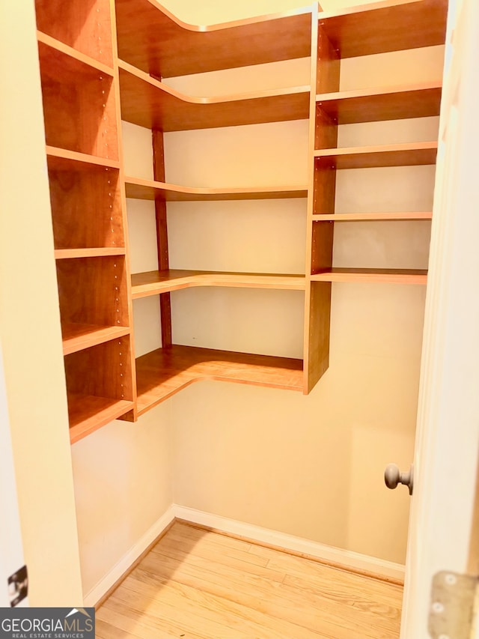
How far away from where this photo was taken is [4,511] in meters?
0.68

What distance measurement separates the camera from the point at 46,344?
0.94 meters

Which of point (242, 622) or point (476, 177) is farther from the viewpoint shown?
point (242, 622)

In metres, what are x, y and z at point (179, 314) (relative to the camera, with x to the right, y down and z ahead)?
(-0.34, -0.03, 2.40)

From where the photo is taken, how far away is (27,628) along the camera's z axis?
87 centimetres

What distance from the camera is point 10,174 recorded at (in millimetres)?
831

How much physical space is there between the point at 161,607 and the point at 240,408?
0.99 m

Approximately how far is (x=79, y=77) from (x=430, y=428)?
1436mm

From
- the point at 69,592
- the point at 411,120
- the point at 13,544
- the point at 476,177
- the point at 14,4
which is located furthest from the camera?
the point at 411,120

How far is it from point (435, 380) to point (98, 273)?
1.26 meters

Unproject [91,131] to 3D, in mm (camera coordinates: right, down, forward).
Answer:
(-486, -618, 1410)

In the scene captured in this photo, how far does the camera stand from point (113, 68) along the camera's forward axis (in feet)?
4.42

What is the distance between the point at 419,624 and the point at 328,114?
1.73m

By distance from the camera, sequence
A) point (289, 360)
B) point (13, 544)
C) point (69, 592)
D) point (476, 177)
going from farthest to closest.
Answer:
1. point (289, 360)
2. point (69, 592)
3. point (13, 544)
4. point (476, 177)

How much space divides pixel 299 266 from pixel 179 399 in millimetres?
1053

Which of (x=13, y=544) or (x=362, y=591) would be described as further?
(x=362, y=591)

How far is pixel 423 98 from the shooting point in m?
1.56

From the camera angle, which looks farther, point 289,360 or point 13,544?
point 289,360

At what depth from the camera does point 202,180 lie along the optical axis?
2.22m

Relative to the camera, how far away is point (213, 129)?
2.16 m

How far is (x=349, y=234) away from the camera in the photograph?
1.97 m

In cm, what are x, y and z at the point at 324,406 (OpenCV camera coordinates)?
(43, 44, 216)

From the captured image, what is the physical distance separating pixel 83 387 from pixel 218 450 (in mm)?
1065
